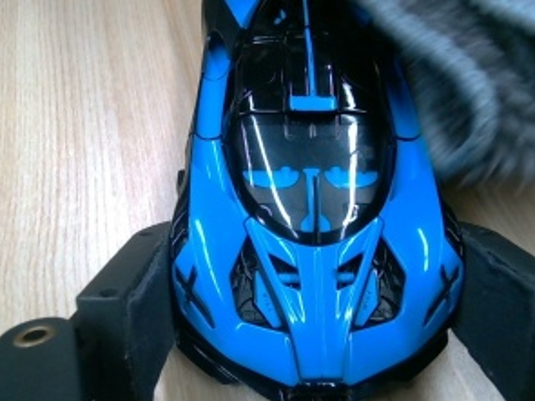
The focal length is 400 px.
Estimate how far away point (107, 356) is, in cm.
6.2
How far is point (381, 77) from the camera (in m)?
0.090
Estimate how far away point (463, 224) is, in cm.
8.8
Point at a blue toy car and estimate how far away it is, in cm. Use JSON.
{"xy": [318, 264], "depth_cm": 7.6}
